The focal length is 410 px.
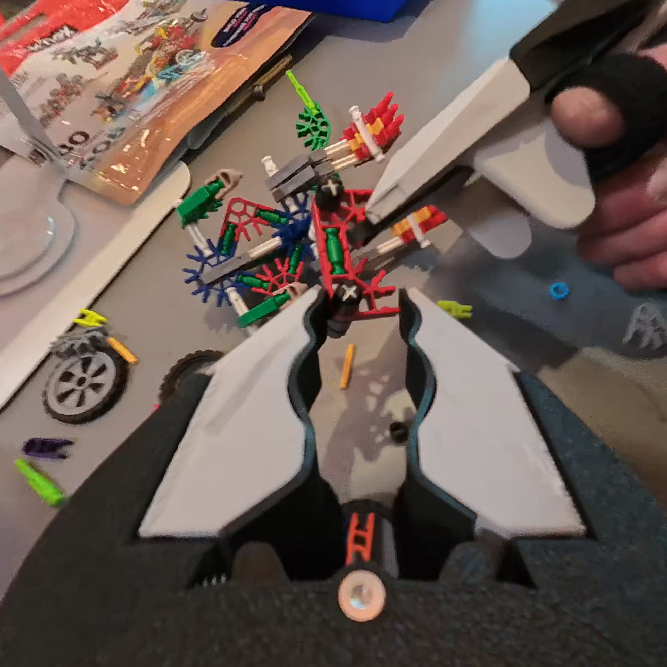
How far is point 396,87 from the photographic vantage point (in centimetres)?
32.6

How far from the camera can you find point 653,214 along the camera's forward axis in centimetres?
14.9

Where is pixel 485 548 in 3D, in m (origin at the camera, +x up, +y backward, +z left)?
(-0.032, -0.058, -0.023)

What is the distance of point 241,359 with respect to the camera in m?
0.101

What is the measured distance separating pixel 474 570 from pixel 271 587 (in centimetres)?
2.8

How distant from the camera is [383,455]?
198 millimetres

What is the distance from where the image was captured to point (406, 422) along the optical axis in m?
0.203

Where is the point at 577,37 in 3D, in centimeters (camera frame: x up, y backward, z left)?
(9.2, -12.1, -7.7)

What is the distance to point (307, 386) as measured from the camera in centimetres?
10.2

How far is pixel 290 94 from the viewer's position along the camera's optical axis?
345 millimetres

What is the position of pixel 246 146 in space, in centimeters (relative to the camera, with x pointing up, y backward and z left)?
(14.3, -32.4, 6.4)

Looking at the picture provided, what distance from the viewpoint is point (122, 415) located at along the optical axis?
0.237m

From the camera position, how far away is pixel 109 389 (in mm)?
238
